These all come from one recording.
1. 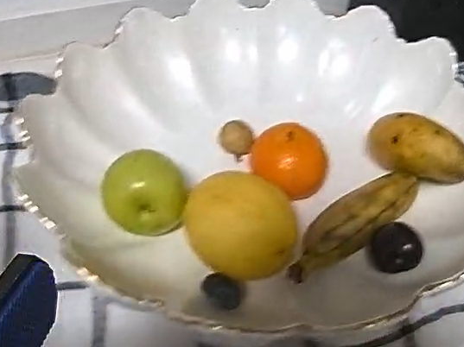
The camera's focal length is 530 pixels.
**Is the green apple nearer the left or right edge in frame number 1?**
left

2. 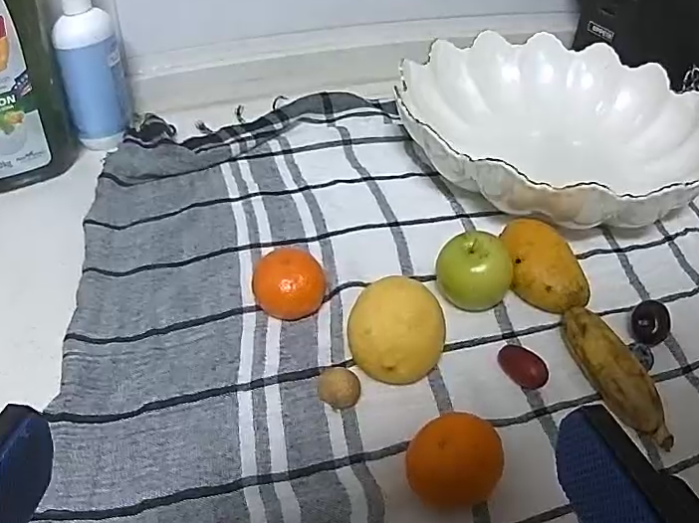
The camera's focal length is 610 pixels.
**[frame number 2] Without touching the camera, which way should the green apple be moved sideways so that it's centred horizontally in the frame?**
left

